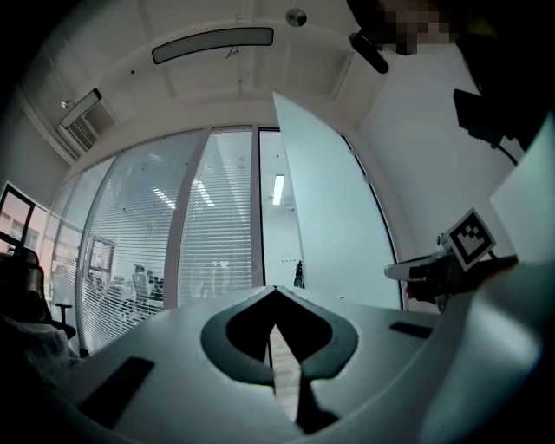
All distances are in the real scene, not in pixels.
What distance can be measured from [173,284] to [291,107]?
3.986 feet

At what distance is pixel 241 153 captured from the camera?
88.3 centimetres

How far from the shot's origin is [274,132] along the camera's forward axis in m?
1.07

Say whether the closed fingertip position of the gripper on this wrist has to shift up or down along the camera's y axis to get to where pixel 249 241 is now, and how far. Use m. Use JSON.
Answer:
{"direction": "down", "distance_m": 0.049}

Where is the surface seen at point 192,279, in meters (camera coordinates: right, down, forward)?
(-0.423, 0.289, 0.550)

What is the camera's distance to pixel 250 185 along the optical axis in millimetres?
781

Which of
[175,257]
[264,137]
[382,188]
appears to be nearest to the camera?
[175,257]

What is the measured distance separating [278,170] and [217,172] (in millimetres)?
2178

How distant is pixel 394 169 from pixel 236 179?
1333mm

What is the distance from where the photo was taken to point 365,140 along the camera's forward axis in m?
1.18

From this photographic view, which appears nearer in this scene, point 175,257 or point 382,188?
point 175,257

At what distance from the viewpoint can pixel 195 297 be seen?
1.703 feet

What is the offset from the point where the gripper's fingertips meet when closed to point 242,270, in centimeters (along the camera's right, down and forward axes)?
(-18.2, 18.6, 48.8)

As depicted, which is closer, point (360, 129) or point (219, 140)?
point (219, 140)

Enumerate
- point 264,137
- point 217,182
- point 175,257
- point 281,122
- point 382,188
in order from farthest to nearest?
1. point 264,137
2. point 382,188
3. point 217,182
4. point 175,257
5. point 281,122

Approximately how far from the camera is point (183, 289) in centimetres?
52.4

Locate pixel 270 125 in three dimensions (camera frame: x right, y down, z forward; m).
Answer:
(-0.069, -0.908, 1.064)

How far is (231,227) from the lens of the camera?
2.211ft

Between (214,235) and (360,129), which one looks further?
(360,129)

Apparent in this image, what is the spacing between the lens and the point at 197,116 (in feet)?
3.21

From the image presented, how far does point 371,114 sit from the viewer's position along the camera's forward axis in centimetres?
99.0

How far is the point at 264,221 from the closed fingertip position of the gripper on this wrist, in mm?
614

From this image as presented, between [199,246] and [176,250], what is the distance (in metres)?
0.13

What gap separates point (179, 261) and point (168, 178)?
0.60 m

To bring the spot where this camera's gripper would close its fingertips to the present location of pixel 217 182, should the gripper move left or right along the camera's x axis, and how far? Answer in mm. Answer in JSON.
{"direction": "left", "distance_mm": 397}

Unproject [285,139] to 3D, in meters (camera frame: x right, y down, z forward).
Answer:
(0.027, -0.301, 0.429)

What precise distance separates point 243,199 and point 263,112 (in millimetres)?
939
